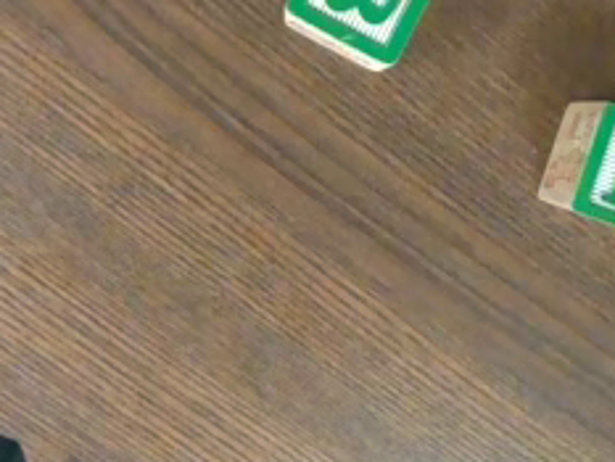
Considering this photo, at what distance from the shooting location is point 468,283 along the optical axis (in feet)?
0.80

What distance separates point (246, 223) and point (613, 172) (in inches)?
3.89

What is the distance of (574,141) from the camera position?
223 mm

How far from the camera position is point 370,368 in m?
0.25

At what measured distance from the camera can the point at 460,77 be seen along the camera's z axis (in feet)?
0.77

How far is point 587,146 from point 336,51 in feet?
0.24

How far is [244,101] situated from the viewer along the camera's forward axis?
235 mm

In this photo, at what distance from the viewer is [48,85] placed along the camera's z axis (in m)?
0.23

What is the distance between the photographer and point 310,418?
247mm

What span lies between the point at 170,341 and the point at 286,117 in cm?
6.8

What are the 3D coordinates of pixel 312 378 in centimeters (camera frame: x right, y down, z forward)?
(0.3, 4.1, 24.6)

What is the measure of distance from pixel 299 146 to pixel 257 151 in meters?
0.01

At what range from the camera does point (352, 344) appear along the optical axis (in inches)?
9.63

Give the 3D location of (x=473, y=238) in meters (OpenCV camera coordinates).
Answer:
(0.048, 0.002, 0.241)

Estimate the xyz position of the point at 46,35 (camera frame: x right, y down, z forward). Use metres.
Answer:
(-0.067, -0.051, 0.232)

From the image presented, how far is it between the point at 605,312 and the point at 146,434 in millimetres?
134

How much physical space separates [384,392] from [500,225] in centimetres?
5.7

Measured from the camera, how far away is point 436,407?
0.812ft
